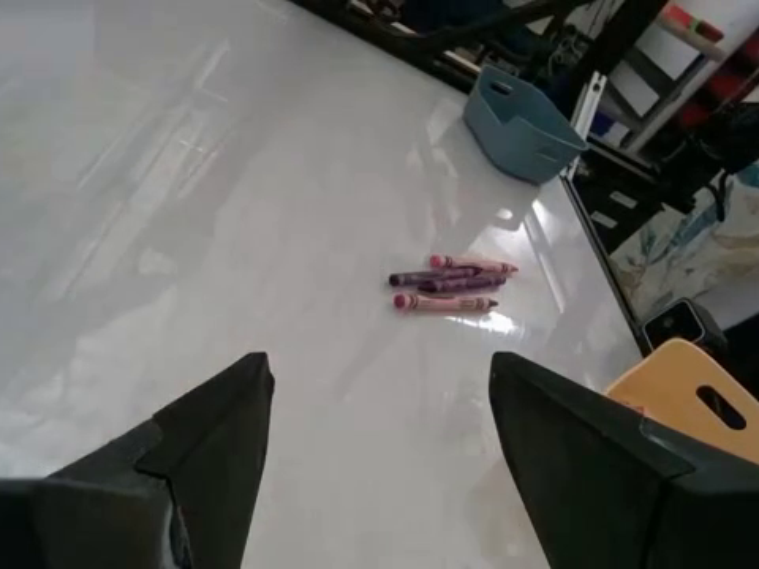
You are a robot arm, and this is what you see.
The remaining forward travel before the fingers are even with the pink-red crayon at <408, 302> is 8.8 inches.
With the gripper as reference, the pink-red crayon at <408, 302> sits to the right.
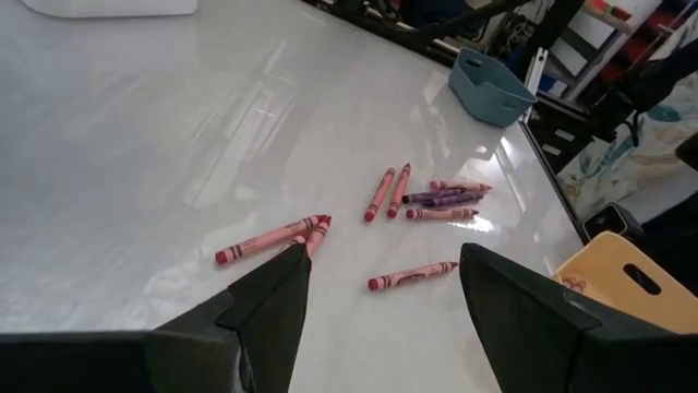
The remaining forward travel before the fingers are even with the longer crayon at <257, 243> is 4.9 inches.
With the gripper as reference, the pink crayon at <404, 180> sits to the right.
